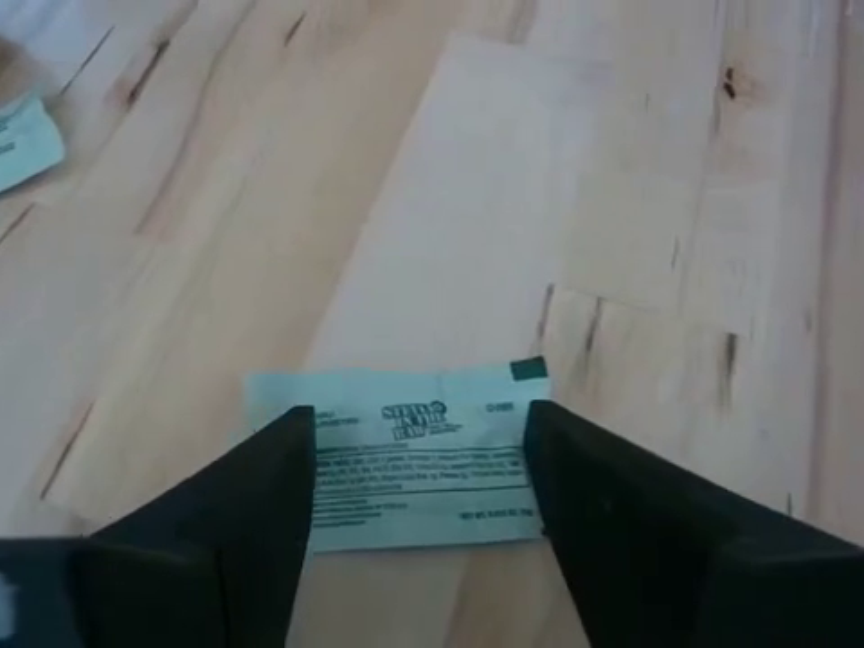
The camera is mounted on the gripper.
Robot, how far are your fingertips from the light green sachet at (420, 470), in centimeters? roughly 1.7 cm
